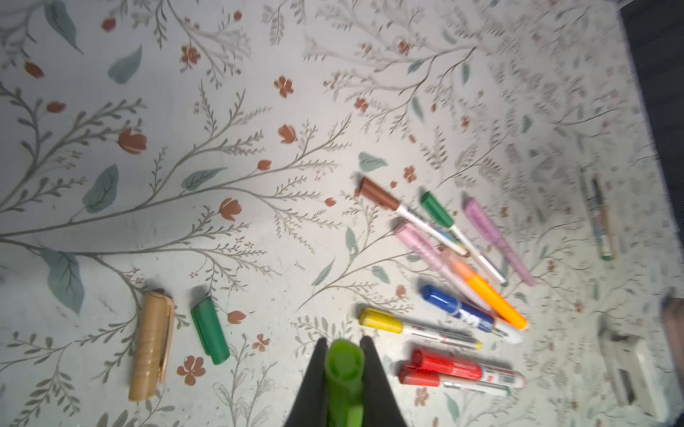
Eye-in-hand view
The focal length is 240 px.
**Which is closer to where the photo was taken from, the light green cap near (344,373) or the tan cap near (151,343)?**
The light green cap.

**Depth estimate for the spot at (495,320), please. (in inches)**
9.7 inches.

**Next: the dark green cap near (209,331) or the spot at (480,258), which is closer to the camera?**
The dark green cap near (209,331).

